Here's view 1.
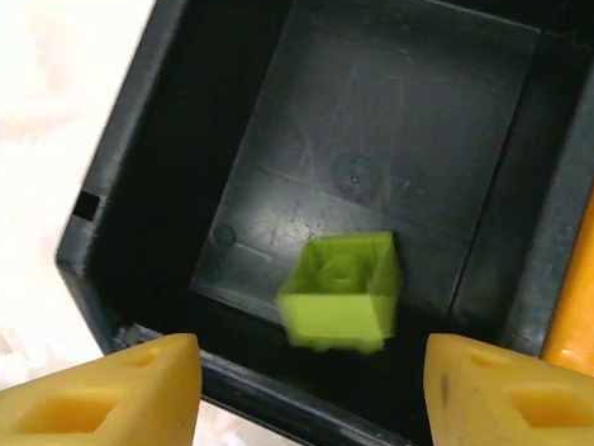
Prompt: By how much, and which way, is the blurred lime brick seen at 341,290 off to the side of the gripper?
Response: Right: 1.0 centimetres.

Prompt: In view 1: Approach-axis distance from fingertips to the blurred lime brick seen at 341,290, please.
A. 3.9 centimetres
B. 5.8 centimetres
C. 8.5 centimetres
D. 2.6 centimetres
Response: B. 5.8 centimetres

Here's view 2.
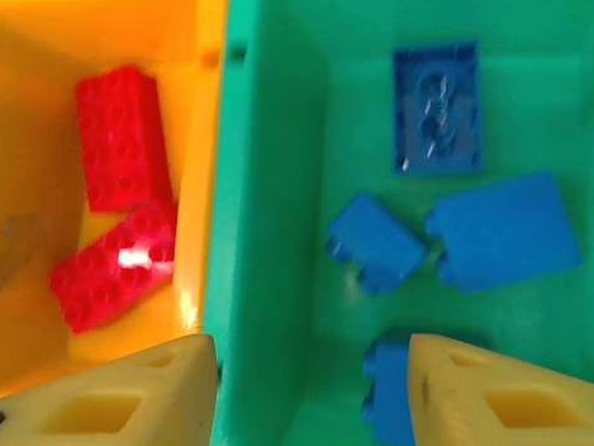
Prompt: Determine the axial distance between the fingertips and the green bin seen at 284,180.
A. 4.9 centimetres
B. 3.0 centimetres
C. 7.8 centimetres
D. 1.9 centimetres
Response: C. 7.8 centimetres

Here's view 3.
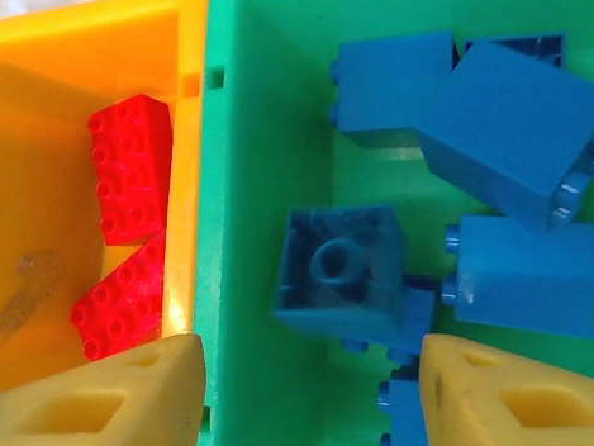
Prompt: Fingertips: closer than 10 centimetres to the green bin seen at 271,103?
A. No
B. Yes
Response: B. Yes

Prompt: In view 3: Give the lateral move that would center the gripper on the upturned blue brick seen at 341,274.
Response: Right: 0.8 centimetres.

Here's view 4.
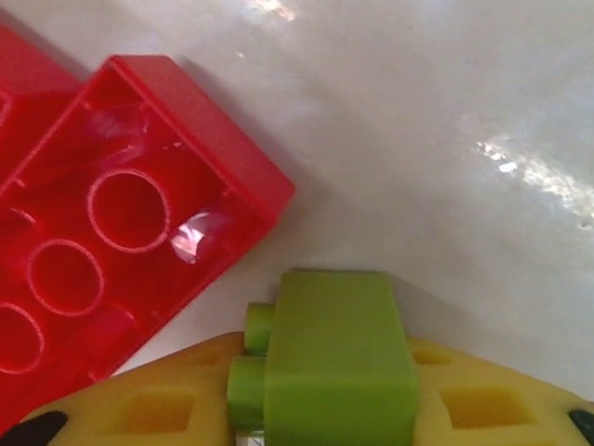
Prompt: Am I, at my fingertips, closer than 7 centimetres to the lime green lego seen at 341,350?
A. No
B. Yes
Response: B. Yes

